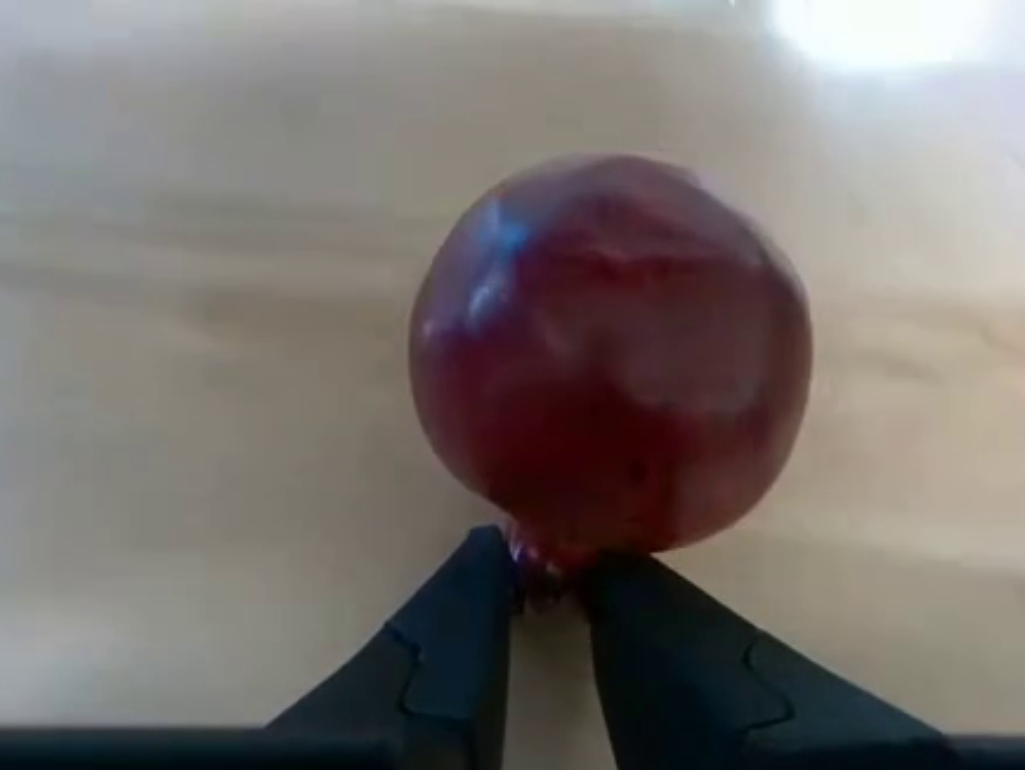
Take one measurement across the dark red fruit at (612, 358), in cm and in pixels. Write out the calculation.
Physical size ≈ 4.6 cm
Edges: (473, 205), (747, 508)
Apparent size = √((747 − 473)² + (508 − 205)²) = 409 px
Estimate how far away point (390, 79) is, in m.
0.14
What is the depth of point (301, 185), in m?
0.13
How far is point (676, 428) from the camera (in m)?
0.08
